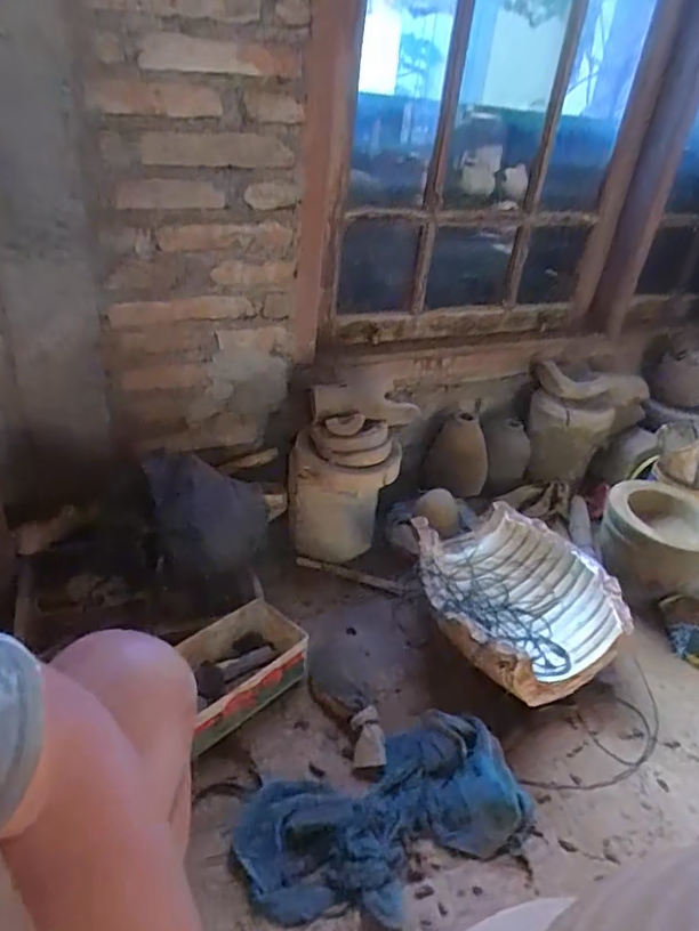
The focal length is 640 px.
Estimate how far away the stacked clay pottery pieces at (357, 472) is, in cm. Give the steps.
Endpoints: (373, 385), (314, 560)
True size ≈ 35.8 cm
Size in the image = √((373 - 314)² + (560 - 385)²) = 185 px
Distance = focal length × true size / size in the image = 640 × 35.8 / 185 = 123.8 cm
